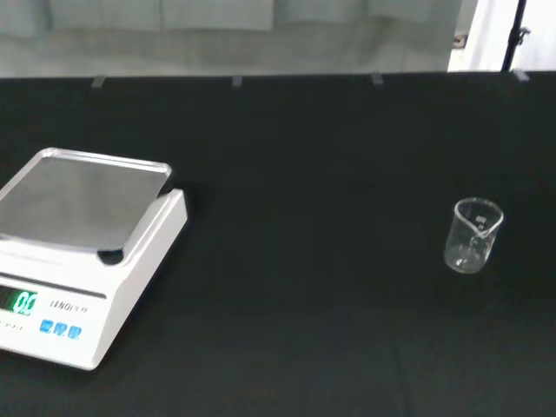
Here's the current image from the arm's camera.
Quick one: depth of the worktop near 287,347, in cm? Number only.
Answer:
56
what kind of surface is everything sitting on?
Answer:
a flat black tabletop
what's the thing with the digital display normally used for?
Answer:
weighing things
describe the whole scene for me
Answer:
A white digital scale with a metal plate sits at the left, partly cut off by the frame. A small, clear glass beaker stands on the right, with open black surface between them. Behind the far edge there's a greyish backdrop and a bright area at the top right.
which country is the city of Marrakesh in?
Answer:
Marrakesh is in Morocco.
